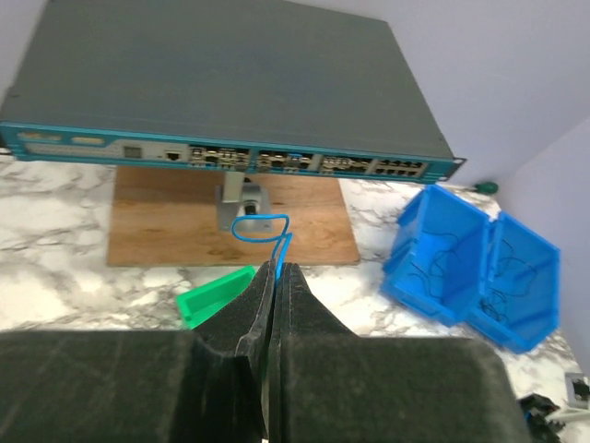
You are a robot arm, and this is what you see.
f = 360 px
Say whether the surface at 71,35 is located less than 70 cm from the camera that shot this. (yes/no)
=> yes
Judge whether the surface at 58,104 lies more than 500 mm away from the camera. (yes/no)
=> no
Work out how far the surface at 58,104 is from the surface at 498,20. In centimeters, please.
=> ~63.6 cm
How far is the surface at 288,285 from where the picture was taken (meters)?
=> Its depth is about 0.112 m.
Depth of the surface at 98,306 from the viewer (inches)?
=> Estimated at 20.2 in.
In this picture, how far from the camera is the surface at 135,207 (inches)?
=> Close to 23.6 in.
